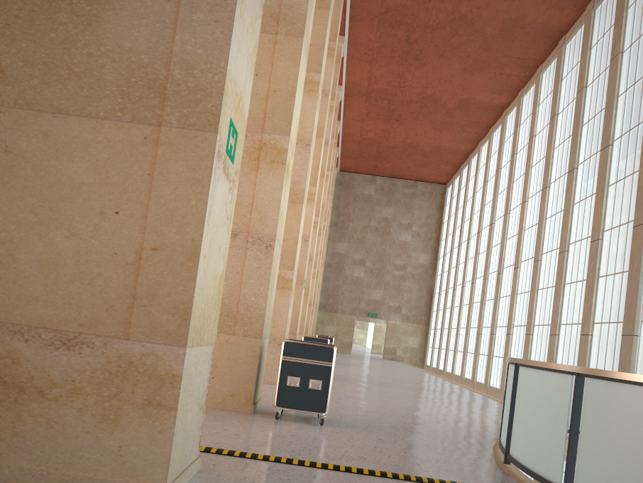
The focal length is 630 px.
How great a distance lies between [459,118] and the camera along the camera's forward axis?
43.6 meters

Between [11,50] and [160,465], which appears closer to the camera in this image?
[160,465]

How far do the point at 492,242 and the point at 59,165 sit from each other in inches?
1411

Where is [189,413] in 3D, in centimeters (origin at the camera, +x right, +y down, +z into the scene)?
(-135, 176, 630)

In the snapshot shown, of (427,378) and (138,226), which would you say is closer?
(138,226)

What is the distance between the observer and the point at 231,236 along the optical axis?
41.6ft

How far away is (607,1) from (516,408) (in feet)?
72.7

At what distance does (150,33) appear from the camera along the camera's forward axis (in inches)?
248

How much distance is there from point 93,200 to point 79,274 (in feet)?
2.36

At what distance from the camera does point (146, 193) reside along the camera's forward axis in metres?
6.07

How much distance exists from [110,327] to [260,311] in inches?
260

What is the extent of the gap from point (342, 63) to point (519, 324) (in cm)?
1795

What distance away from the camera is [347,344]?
194 ft

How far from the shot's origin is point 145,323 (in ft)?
19.2

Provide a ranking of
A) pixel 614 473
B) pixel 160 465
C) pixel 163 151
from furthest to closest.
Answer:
pixel 614 473 → pixel 163 151 → pixel 160 465

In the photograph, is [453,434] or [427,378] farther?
[427,378]

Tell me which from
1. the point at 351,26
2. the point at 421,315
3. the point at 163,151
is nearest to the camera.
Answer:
the point at 163,151

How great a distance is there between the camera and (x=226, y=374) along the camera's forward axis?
12.3 meters

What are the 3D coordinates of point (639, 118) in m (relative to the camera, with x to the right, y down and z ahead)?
(10.69, -4.12, 21.62)

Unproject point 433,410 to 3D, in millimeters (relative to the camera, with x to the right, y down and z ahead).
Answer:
(3166, 4765, 17462)

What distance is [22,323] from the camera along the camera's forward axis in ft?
19.4

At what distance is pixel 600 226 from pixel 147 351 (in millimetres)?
20883

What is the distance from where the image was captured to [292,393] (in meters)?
11.8
